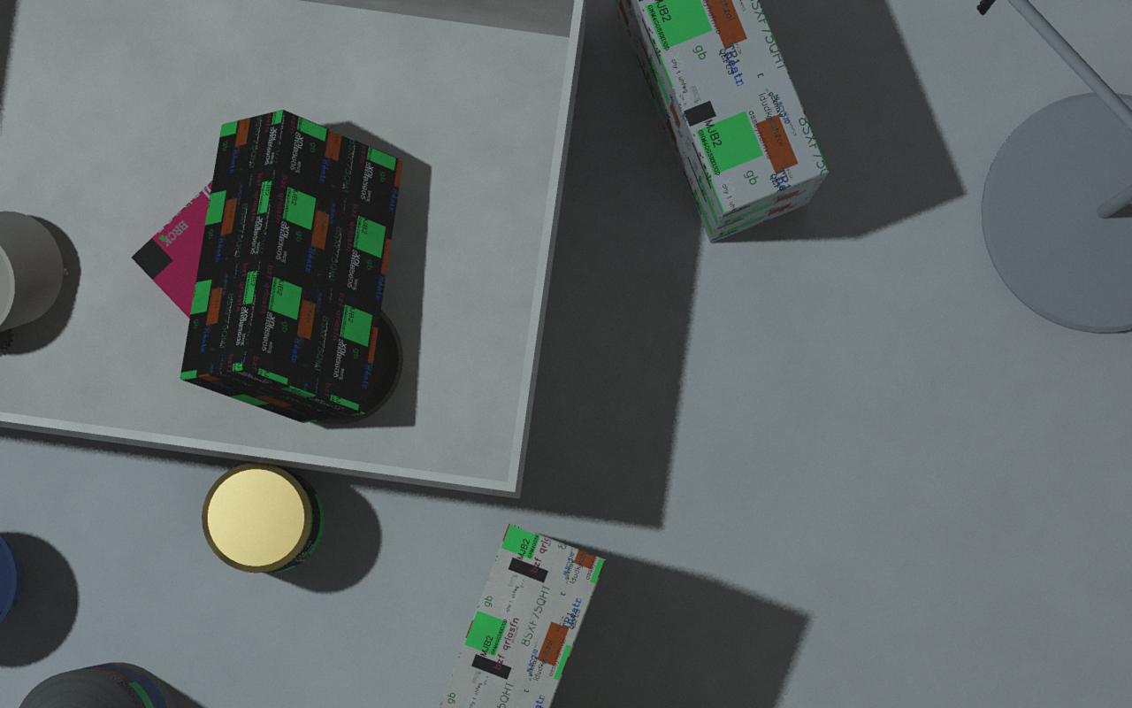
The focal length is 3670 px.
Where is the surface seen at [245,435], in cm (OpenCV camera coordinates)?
(-20.3, 5.2, 232.2)

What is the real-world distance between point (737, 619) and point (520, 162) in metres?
0.320

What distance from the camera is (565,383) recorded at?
2.327 meters

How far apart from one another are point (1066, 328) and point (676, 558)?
0.288 metres

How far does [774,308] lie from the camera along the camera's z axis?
2.330 m

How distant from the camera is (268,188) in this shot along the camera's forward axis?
7.240ft

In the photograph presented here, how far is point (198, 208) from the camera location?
2.302 meters

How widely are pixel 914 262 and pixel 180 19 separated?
0.492 meters

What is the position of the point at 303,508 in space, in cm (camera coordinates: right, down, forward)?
(-15.7, 9.3, 220.1)

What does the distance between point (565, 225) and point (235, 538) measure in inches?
12.06

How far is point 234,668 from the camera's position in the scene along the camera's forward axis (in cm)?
231.7

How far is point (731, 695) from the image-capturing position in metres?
2.316

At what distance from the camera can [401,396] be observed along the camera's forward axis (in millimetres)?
2324

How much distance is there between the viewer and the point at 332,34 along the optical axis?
2.337 m
